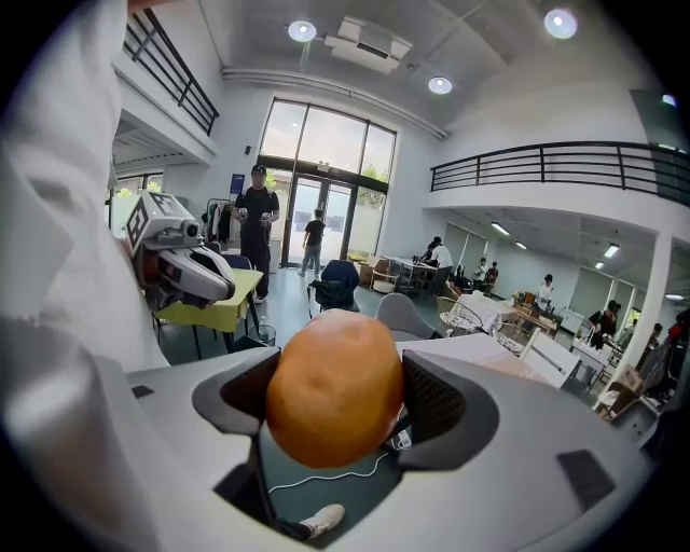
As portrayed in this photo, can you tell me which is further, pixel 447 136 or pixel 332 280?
pixel 447 136

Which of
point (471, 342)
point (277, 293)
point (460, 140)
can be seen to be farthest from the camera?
point (460, 140)

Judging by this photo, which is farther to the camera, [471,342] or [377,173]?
[377,173]

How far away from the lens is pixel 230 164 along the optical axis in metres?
2.695

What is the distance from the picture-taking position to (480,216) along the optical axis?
389.5 cm

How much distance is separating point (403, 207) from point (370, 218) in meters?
1.000

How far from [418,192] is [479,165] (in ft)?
5.886

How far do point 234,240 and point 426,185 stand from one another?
5259 mm

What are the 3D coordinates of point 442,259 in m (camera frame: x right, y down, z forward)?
(2.320, -0.331, 3.532)

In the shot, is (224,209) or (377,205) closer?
(224,209)

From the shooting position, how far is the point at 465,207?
3.212m

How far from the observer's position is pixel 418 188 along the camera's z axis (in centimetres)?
417.5

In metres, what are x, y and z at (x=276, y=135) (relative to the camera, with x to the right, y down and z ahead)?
(-1.655, -3.326, 3.043)

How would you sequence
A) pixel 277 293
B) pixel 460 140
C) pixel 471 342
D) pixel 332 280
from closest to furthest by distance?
pixel 471 342 → pixel 332 280 → pixel 277 293 → pixel 460 140

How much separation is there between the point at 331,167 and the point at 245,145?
6.840 ft

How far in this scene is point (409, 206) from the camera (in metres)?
4.260

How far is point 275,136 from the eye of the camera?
119.84 inches

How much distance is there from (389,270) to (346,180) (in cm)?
253.6

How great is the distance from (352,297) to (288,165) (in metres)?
3.556

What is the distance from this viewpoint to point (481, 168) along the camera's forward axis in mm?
2692

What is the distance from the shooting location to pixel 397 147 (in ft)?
12.288

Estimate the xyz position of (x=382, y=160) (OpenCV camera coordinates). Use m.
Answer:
(1.033, -3.167, 3.955)

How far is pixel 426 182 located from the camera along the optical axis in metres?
4.182
